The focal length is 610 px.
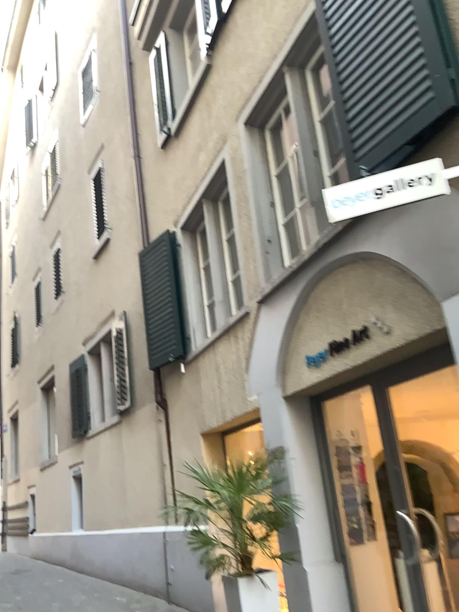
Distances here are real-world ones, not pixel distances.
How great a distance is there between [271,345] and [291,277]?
1.91ft

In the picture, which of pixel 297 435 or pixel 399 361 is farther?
pixel 297 435

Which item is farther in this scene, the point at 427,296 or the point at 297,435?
the point at 297,435

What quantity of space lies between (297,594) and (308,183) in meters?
3.08

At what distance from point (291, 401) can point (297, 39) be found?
2836 millimetres

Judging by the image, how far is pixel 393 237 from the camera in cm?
348

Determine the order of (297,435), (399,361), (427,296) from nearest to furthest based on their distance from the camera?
(427,296), (399,361), (297,435)

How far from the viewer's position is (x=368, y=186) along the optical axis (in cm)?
295

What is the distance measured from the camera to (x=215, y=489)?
4409 mm

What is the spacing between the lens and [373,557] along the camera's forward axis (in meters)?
4.59

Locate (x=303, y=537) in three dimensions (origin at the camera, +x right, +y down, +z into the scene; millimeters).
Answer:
(541, 1699, 4412)

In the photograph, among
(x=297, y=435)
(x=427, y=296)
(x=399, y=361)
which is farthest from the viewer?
(x=297, y=435)

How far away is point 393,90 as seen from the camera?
3.19m

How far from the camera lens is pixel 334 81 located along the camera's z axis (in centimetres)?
370

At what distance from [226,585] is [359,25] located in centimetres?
374

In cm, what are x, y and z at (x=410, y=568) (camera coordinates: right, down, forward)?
(112, 162, 371)

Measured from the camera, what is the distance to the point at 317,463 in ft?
15.1

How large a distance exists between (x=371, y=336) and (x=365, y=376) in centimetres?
36

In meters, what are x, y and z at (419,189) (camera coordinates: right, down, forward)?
(0.89, -0.55, 2.86)

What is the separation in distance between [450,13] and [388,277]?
4.57ft

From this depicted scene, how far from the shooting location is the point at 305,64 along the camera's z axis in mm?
4837

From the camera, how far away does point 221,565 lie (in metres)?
4.38
